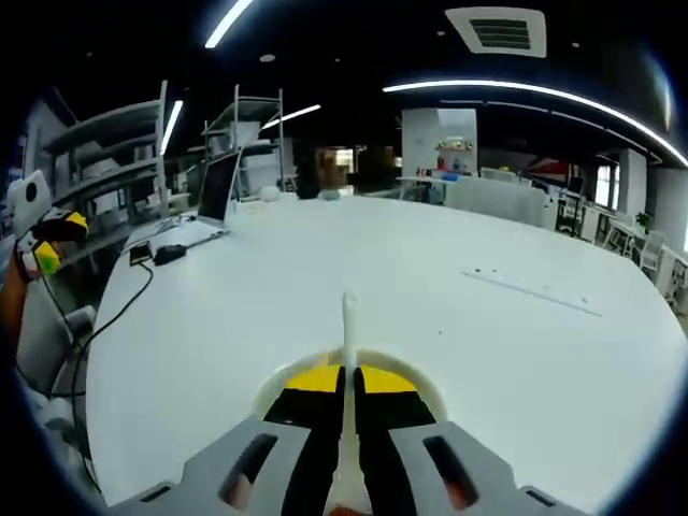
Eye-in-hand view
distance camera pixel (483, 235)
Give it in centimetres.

I'd estimate 54.1 cm.

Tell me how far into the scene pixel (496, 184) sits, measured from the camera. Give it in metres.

0.829 m, roughly.

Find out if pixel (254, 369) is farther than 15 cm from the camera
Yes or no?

Yes

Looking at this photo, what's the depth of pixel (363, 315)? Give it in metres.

The camera is 0.267 m from pixel (363, 315).

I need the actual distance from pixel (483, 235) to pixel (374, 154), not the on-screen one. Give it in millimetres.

Roughly 5037 mm.

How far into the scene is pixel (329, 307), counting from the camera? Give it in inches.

I'd say 11.2 in.

